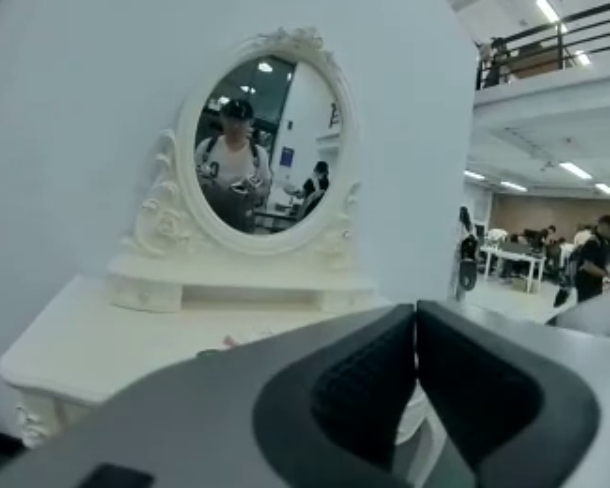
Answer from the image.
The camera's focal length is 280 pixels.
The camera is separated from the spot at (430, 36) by 94.6 centimeters.
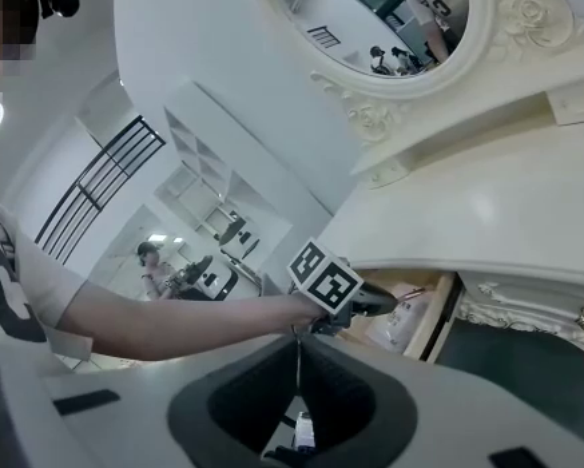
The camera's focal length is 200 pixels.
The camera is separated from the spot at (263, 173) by 121.5 centimeters.
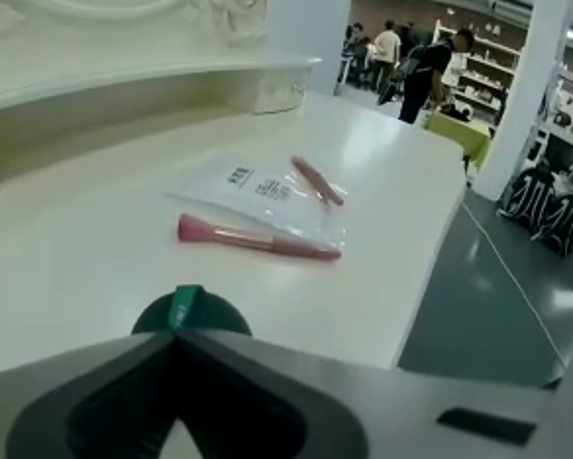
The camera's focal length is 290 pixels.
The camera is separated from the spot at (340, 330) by 18.2 centimeters.
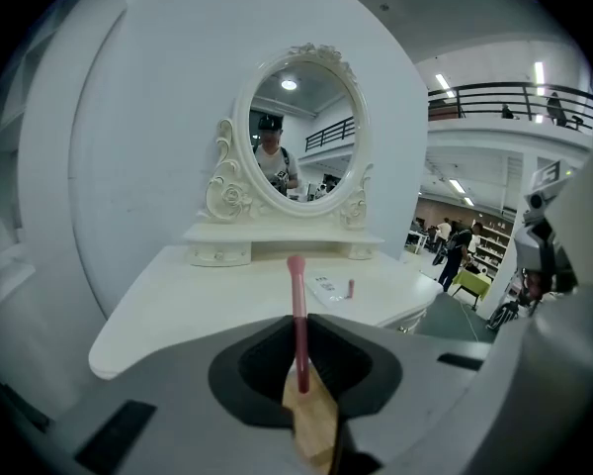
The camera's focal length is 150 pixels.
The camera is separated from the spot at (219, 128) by 36.1 centimeters.
